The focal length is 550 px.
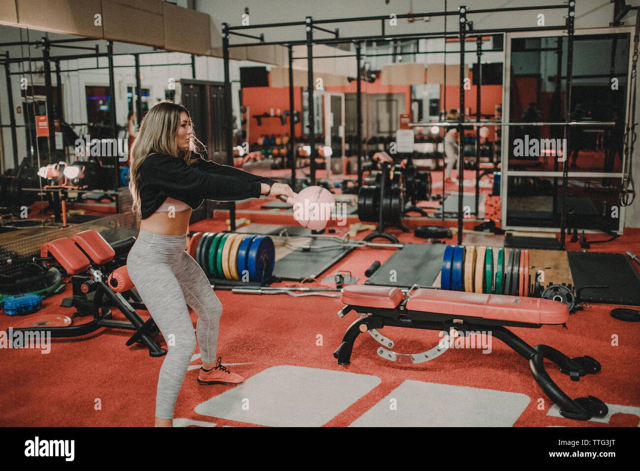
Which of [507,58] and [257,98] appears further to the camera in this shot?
[257,98]

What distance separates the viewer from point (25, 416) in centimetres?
288

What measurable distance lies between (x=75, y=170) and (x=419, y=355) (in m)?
5.20

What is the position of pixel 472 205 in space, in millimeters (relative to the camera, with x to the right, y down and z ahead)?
(2451, -479, 8781)

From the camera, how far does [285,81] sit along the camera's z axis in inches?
504

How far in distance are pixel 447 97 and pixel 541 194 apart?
318 inches

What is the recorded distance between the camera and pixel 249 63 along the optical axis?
1368cm

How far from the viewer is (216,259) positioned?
5.18 m

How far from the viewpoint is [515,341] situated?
3.14 metres

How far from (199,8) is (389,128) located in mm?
7346

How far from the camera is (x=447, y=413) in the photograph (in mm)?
2801

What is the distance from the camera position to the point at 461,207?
5621 millimetres

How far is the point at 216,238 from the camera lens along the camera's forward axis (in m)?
5.28

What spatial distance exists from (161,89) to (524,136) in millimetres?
7014

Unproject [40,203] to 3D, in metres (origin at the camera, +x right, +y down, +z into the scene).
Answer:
(-3.05, -0.35, 5.97)

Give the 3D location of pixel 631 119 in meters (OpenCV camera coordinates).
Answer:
(3.94, -1.46, 6.91)

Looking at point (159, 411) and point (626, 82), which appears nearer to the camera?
point (159, 411)

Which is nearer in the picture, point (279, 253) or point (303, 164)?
point (279, 253)

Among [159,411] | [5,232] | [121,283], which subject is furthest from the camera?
[5,232]

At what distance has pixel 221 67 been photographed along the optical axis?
11562 mm

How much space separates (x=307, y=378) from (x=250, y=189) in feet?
4.32

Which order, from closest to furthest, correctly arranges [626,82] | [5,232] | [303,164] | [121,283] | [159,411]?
[159,411]
[121,283]
[5,232]
[626,82]
[303,164]

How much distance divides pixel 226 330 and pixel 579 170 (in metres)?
5.33
